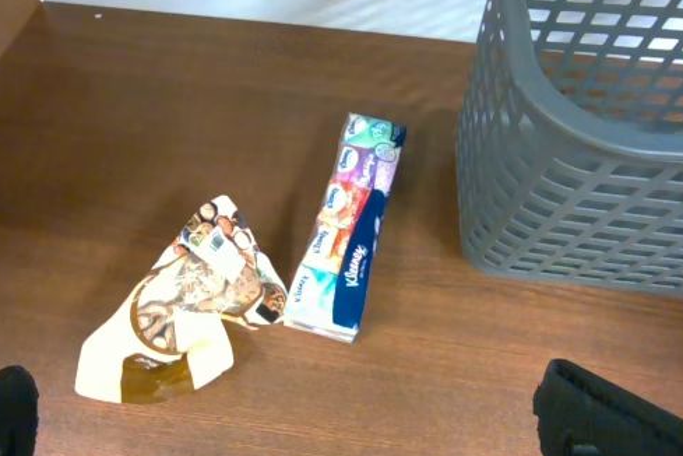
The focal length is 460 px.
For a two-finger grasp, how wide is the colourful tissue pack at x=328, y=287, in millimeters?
65
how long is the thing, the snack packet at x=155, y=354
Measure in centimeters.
19.3
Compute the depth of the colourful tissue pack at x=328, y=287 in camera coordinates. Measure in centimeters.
44.0
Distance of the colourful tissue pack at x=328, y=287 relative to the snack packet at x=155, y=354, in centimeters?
17.4
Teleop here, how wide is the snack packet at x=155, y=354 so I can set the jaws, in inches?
4.6
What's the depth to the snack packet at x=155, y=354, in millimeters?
423
